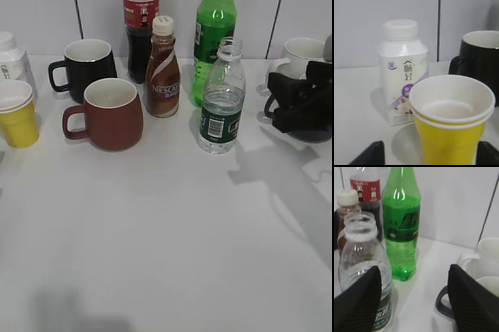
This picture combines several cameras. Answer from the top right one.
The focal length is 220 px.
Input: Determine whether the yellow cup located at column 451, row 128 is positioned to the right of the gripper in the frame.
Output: yes
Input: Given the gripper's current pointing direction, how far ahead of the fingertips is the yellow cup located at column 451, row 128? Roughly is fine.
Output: about 0.04 metres
